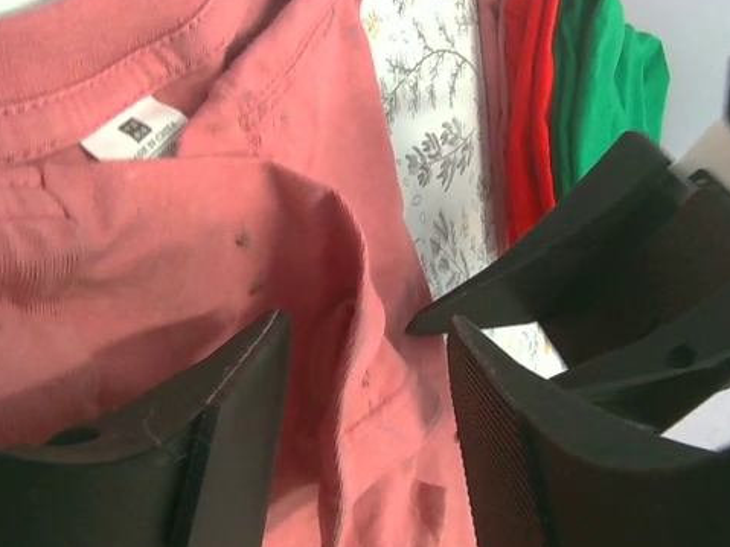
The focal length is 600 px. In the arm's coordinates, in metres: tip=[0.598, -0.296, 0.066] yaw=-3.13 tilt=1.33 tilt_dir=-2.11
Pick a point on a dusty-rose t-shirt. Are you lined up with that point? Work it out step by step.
Dusty-rose t-shirt: pixel (64, 279)
Spot straight below the gripper: (260, 324)
Gap right in the picture: about -0.062 m
Gap up in the picture: about 0.009 m
Picture right, in the arm's axes = (cos(yaw), sin(yaw)) = (cos(-3.13), sin(-3.13)) = (-1.000, -0.012)
Picture up, in the arm's axes = (-sin(yaw), cos(yaw)) = (0.012, -1.000)
Move = gap right * picture right + gap up * picture up = -0.062 * (-1.000, -0.012) + 0.009 * (0.012, -1.000) = (0.062, -0.008) m
Target = tip + move = (0.598, -0.296) + (0.062, -0.008) = (0.660, -0.304) m
Length of the move = sqrt(0.062^2 + (-0.008)^2) = 0.063 m
Lined up (within 0.02 m)? 0.063 >= 0.02, so no
